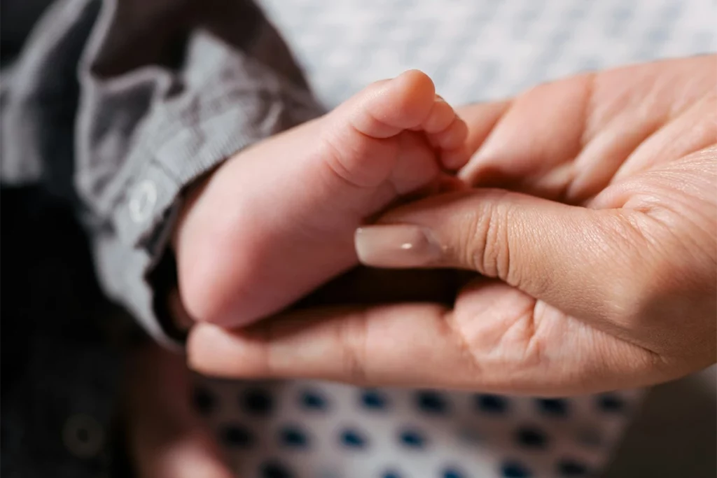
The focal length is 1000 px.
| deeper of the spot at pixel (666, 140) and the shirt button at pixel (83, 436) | the shirt button at pixel (83, 436) |
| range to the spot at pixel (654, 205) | 15.9 cm |
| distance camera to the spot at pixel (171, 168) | 20.2 cm |
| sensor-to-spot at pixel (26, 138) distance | 23.0 cm |
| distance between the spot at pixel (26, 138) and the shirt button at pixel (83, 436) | 7.2 cm |
